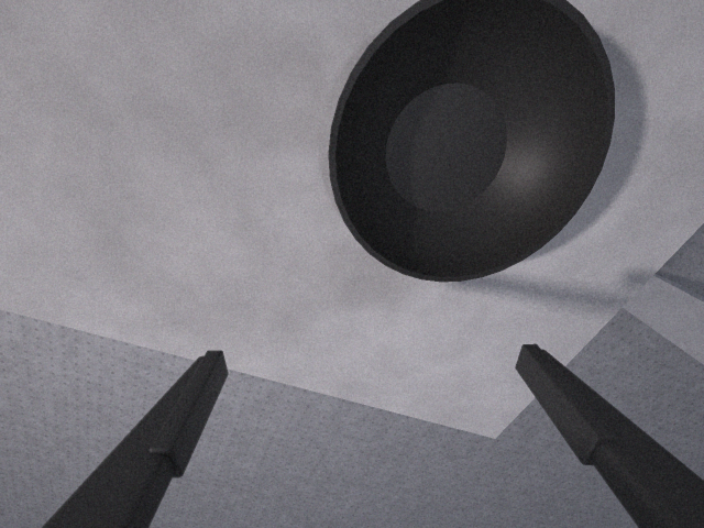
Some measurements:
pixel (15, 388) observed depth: 146.1 centimeters
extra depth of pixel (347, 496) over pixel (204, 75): 179.8 centimeters
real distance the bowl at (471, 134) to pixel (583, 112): 4.6 centimeters
